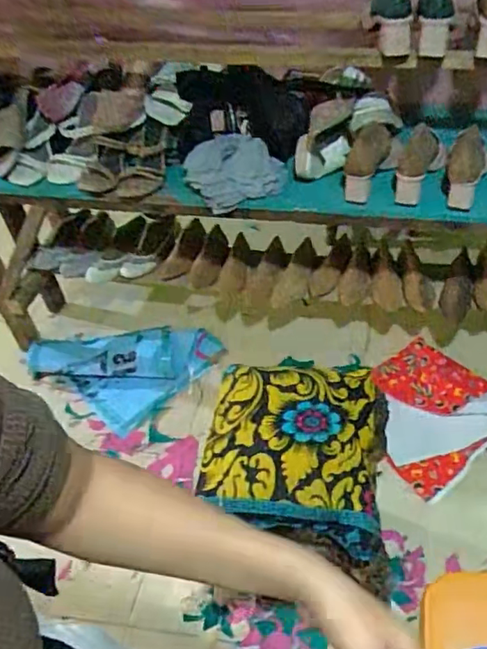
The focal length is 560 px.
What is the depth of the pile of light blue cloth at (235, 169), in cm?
117.6
